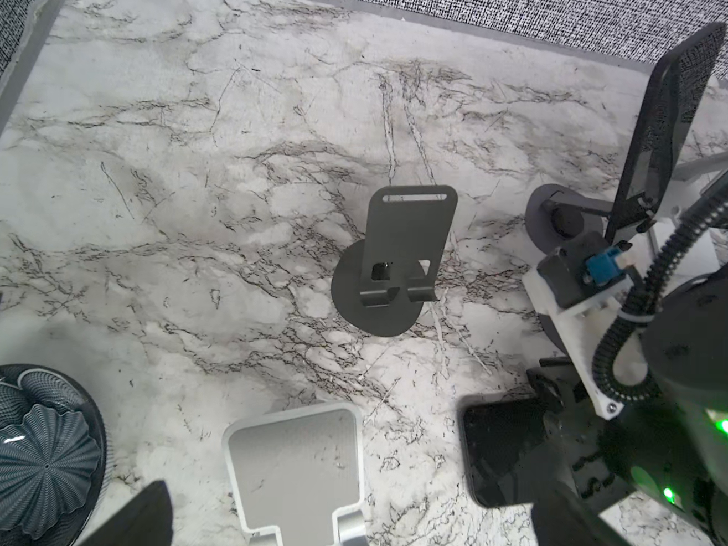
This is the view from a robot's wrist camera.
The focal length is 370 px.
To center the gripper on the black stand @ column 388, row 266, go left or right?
Right, that's it.

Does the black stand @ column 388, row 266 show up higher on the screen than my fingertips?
Yes.

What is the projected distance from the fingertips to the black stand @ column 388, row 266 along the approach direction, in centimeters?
About 18.1 centimeters along the axis.

